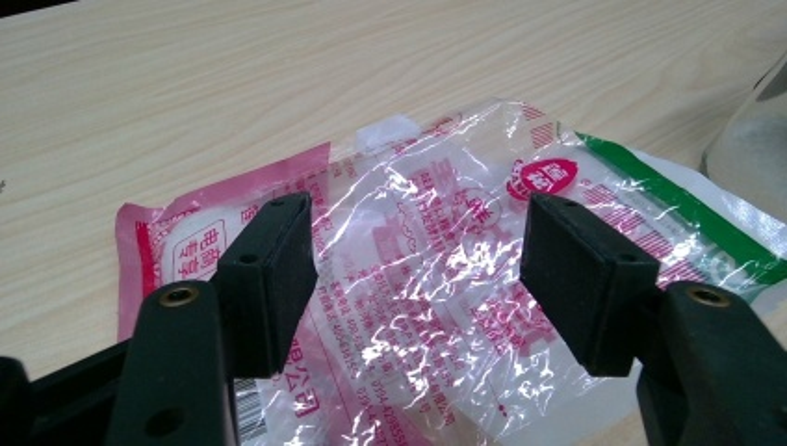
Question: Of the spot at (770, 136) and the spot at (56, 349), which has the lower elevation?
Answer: The spot at (56, 349).

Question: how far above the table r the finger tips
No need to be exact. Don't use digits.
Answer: Sixty-seven millimetres.

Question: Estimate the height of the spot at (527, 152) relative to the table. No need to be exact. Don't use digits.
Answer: Forty-four millimetres.

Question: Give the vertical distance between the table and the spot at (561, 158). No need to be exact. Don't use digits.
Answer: Forty millimetres.

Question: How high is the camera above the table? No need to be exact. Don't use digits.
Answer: One hundred fifty-seven millimetres.

